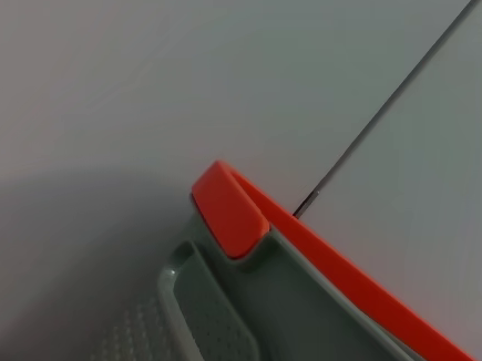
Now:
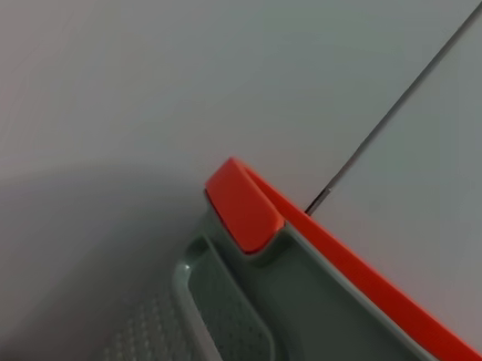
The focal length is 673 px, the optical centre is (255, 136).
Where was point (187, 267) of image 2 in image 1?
[173, 272]
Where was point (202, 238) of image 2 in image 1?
[187, 243]
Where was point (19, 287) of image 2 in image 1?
[3, 293]
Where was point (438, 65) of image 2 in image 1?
[425, 67]
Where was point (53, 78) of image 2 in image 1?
[37, 81]
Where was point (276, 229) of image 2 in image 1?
[261, 234]
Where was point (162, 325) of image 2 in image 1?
[147, 331]
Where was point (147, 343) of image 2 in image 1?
[133, 350]
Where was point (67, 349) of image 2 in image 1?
[52, 355]
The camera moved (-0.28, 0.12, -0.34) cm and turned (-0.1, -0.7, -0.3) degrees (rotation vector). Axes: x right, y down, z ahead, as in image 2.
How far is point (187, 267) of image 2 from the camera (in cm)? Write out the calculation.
Same point in image 1: (173, 272)
Lens distortion: small
With the camera's turn undone = (173, 272) rotated by (0.1, 0.7, 0.3) degrees = (181, 270)
Shift in x = 181 - 187 = -6 px, too small to triangulate
Depth by eye ≈ 34.3 cm
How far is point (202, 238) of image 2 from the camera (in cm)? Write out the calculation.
Same point in image 1: (187, 243)
Lens distortion: small
With the camera's turn undone = (187, 243) rotated by (0.1, 0.7, 0.3) degrees = (195, 241)
Shift in x = 195 - 202 = -7 px, too small to triangulate
Depth by eye ≈ 34.1 cm
